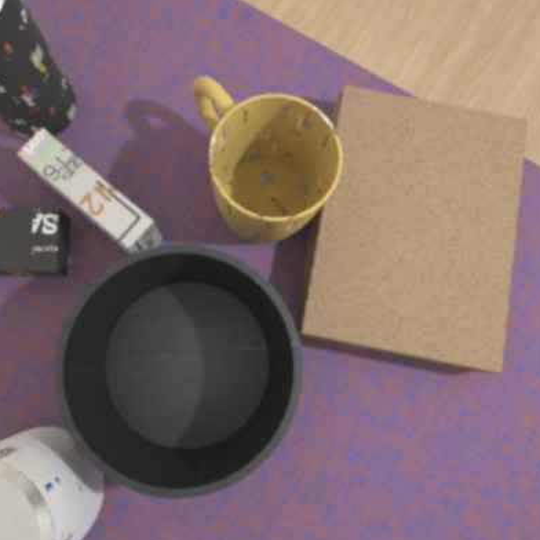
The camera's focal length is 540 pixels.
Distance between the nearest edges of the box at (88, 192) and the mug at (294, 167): 39 mm
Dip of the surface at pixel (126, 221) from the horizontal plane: 0°
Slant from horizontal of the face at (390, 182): 0°
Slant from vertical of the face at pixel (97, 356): 6°
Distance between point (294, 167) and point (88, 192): 138 mm
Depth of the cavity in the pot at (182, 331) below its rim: 70 mm
